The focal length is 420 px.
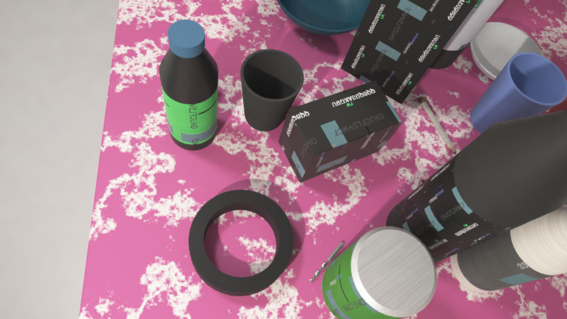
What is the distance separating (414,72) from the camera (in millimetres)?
504

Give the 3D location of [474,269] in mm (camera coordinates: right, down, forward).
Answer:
(195, 112, 433)

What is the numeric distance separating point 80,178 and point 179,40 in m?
1.158

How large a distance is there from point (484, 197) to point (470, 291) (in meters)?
0.194

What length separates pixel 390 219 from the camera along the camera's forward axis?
469 mm

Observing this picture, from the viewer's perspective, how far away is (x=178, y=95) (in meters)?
0.386

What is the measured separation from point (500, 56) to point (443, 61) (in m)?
0.107

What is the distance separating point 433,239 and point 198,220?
229 mm

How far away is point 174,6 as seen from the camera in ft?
1.866

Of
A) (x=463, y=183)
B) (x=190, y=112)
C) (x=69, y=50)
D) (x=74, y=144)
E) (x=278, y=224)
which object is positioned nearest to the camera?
(x=463, y=183)

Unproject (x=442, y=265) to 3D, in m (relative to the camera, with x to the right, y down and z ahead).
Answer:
(0.177, 0.118, 0.471)

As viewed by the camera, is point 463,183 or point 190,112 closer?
point 463,183

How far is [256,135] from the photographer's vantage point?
504mm

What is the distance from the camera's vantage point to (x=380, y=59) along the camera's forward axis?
1.696ft

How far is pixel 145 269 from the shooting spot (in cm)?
42.0

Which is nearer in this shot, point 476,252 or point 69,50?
point 476,252

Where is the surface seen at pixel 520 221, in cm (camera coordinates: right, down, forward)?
(17.9, 4.7, 32.0)

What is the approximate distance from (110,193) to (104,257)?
6.7 centimetres

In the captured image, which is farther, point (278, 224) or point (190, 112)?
point (278, 224)

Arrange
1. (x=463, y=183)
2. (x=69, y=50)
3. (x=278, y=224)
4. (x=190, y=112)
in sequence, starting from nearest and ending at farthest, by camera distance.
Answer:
(x=463, y=183) → (x=190, y=112) → (x=278, y=224) → (x=69, y=50)

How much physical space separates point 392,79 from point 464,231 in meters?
0.237

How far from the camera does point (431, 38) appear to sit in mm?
455

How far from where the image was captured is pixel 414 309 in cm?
33.5
